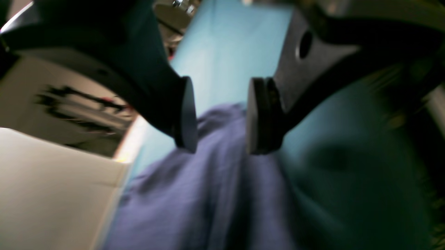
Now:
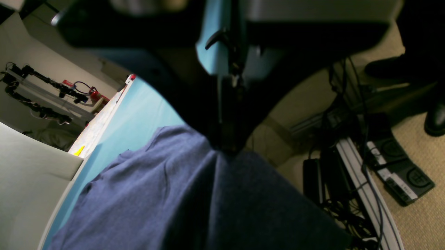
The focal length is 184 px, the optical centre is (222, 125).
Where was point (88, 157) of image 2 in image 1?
[134, 160]
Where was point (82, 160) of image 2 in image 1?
[128, 166]
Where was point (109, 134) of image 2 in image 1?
[149, 134]
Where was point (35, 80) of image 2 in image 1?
[76, 98]
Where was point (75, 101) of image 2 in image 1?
[115, 112]
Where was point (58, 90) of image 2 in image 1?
[98, 104]
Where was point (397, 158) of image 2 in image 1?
out of view
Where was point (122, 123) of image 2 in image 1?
hidden
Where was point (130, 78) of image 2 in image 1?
hidden
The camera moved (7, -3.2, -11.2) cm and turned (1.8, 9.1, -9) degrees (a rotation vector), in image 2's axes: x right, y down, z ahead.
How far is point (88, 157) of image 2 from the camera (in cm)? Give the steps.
Same point in image 1: (134, 160)
Lens distortion: small
Without the rotation = (134, 160) rotated by (-1.8, -9.1, 9) degrees = (89, 152)
Disparity in y = 152 - 157 = -5 px, too small to triangulate
Estimated depth ≈ 75.3 cm
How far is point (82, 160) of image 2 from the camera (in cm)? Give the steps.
Same point in image 1: (128, 166)
Lens distortion: small
Without the rotation = (128, 166) rotated by (-1.8, -9.1, 9) degrees = (80, 157)
Disparity in y = 157 - 160 = -3 px, too small to triangulate
Estimated depth ≈ 80.7 cm
